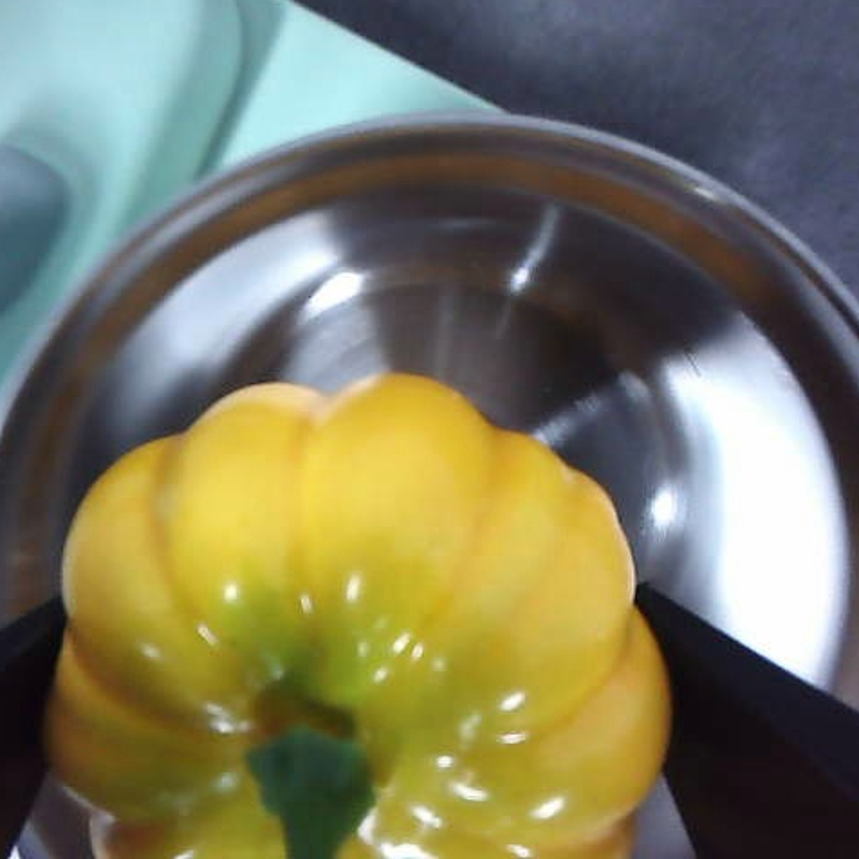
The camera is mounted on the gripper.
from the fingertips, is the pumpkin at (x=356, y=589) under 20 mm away no
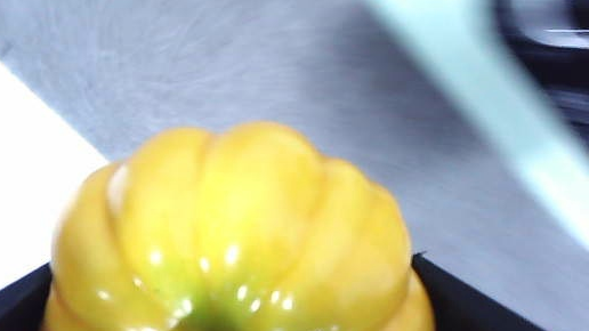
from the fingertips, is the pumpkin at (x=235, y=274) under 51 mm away yes
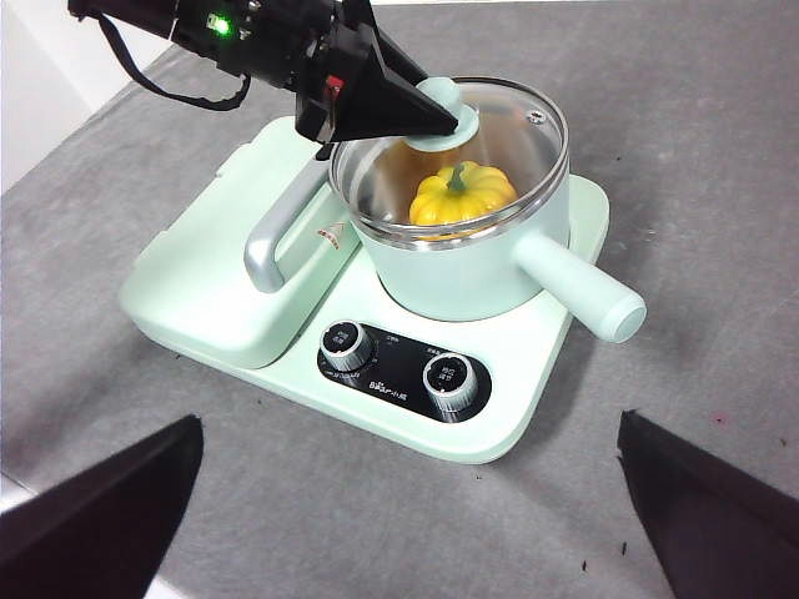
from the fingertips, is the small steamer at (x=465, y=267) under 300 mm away yes
